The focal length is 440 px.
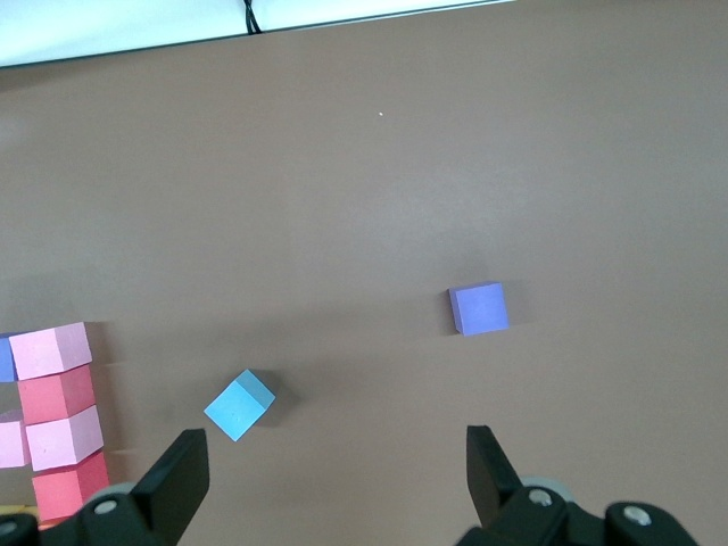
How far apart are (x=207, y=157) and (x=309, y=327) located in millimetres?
282

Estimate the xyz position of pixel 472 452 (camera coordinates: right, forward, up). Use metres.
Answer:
(0.034, 0.141, -0.057)

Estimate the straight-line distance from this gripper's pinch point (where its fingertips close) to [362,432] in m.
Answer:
0.500

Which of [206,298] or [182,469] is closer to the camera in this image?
[182,469]

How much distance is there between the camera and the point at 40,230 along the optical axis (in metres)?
0.635

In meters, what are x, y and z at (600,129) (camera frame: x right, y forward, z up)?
(0.325, 0.609, 0.203)

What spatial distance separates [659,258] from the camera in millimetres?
614

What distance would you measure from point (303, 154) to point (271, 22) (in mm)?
190

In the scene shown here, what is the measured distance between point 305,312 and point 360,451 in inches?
8.52

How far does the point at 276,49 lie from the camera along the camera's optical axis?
2.025 ft

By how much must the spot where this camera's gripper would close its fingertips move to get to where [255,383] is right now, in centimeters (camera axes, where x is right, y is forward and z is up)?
(-14.3, 44.2, -9.1)

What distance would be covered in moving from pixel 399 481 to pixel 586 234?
0.442 meters

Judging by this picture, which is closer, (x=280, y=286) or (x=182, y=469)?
(x=182, y=469)

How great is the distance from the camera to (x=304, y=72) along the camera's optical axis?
61.7 centimetres

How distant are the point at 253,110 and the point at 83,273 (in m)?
0.342

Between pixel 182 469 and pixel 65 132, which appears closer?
pixel 182 469

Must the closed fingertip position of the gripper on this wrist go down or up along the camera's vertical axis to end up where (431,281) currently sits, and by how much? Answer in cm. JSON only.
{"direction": "up", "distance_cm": 5.0}

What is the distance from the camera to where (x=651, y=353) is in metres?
0.620

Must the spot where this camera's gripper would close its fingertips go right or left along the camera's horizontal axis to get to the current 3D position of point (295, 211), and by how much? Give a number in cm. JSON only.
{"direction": "left", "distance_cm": 9.1}

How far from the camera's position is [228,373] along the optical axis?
63.6 cm

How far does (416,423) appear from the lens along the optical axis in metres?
0.632

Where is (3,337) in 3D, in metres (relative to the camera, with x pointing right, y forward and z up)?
(-0.492, 0.591, -0.085)

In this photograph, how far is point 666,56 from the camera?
603 mm

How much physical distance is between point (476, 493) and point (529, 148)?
0.569 metres

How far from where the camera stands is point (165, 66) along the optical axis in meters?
0.622
